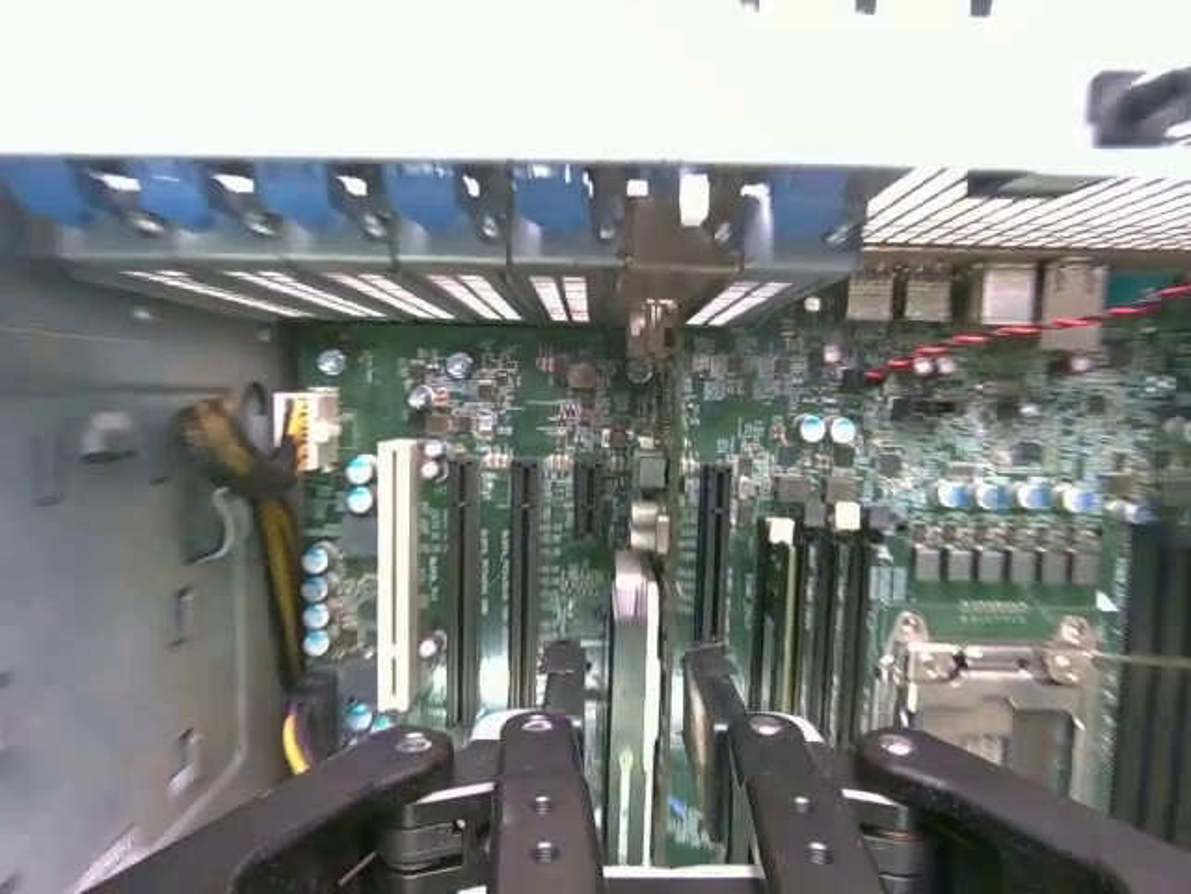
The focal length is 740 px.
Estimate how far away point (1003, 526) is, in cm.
24.0
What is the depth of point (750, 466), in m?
0.239
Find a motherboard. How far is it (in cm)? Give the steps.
Pixel: (879, 503)
Edge pixels: (306, 609), (1130, 543)
Size in the image = √((1130 − 306)² + (609 − 543)²) = 827 px
Physical size ≈ 27.2 cm
Depth = focal length × physical size ÷ size in the image = 740 × 27.2 ÷ 827 = 24.3 cm
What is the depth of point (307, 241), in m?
0.128
